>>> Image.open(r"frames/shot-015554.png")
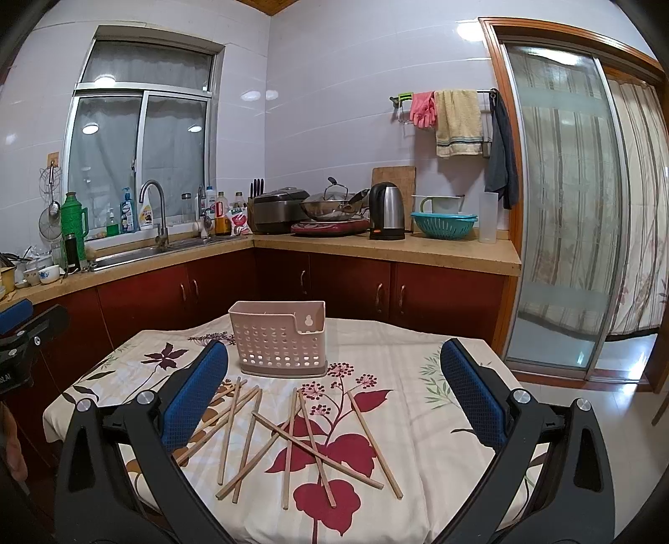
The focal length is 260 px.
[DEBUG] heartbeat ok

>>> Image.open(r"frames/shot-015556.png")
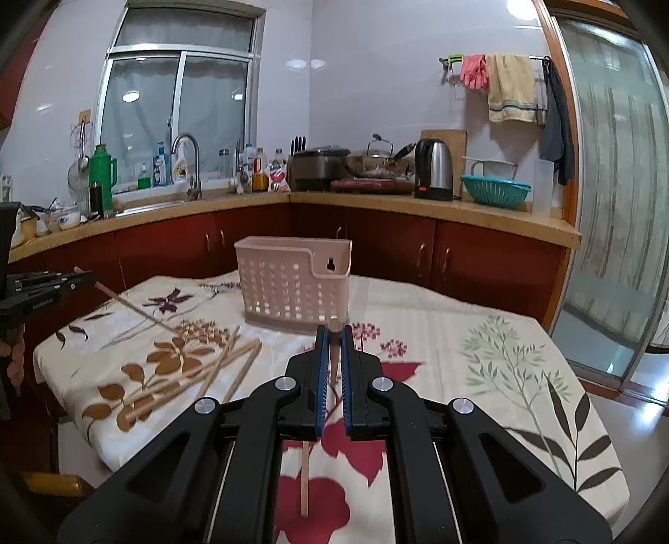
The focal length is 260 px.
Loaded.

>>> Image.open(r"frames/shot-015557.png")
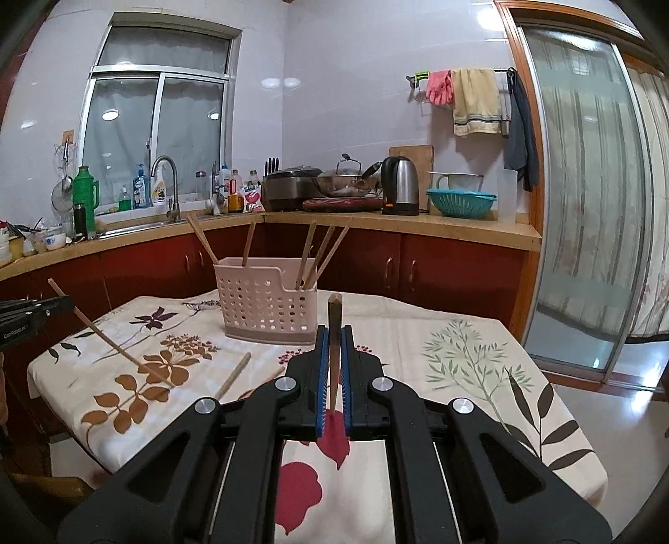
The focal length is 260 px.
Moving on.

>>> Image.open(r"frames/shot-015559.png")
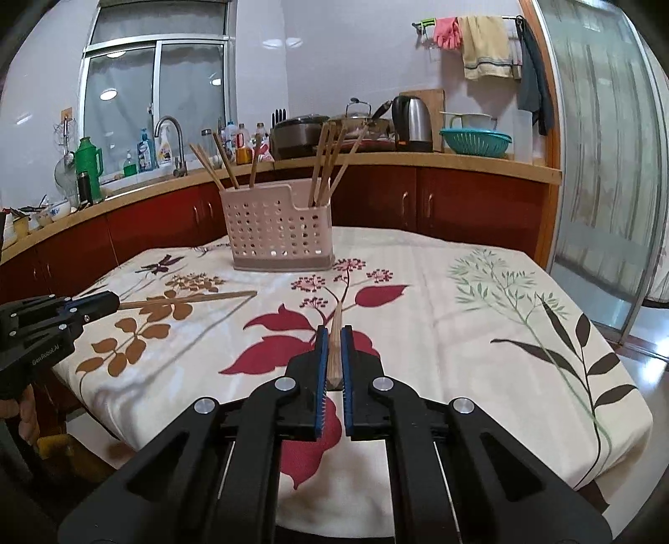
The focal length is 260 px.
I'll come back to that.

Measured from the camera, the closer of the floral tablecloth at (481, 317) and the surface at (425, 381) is the surface at (425, 381).
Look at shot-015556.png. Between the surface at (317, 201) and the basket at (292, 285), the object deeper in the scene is the surface at (317, 201).
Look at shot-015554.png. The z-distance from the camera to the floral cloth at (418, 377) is 471 millimetres.
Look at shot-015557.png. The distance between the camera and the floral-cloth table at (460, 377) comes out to 338 millimetres.
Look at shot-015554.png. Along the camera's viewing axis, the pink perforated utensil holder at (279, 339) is 467 millimetres out.
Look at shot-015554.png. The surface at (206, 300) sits 1032 millimetres from the camera.
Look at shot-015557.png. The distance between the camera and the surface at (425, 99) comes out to 1079 millimetres.
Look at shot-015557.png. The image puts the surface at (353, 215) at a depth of 920 millimetres.
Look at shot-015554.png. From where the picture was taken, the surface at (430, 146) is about 1168 millimetres away.
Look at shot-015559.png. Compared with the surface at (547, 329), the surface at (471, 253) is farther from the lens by 222 millimetres.
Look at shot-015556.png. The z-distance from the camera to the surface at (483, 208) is 674 millimetres.
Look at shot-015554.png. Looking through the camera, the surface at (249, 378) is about 483 millimetres away.
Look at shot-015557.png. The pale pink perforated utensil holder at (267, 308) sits 434 millimetres from the camera.
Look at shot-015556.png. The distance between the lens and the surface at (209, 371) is 312 millimetres.
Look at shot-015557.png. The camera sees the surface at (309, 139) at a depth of 1648 millimetres.
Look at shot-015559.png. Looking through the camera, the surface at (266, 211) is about 394 millimetres away.
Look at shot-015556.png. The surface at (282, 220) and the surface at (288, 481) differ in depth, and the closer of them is the surface at (288, 481).
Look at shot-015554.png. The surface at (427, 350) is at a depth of 567 millimetres.
